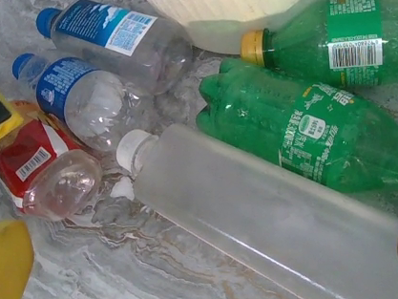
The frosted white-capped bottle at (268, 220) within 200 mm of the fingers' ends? Yes
